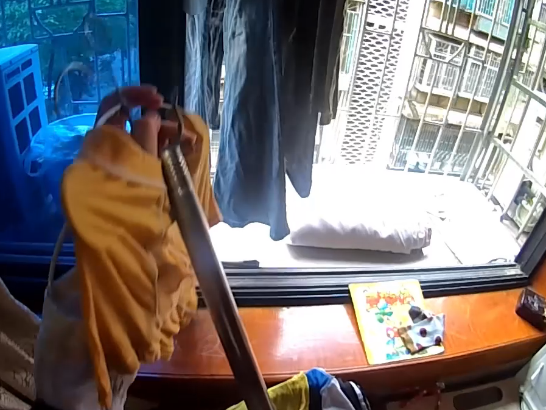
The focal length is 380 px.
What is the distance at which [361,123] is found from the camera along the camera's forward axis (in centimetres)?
866.9

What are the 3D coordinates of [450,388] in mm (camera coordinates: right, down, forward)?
(502, 484, 855)

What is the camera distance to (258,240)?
1.009 metres

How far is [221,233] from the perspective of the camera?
0.979 meters

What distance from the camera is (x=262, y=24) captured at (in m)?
0.685

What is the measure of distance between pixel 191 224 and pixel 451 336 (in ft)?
2.635

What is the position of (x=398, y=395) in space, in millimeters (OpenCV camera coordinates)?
(338, 481, 842)

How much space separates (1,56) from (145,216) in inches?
33.61

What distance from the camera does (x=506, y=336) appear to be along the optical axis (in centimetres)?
85.5

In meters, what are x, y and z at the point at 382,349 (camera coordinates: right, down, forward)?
(0.259, 0.324, 0.791)

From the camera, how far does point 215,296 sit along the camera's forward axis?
0.326m

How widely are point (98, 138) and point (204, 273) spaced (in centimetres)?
15.9

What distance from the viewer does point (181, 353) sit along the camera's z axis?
2.370 ft

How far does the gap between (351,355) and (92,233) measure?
71.5 cm

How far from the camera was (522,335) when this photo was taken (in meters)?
0.866

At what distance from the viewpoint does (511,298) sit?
96.3 cm

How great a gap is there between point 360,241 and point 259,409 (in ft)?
2.452
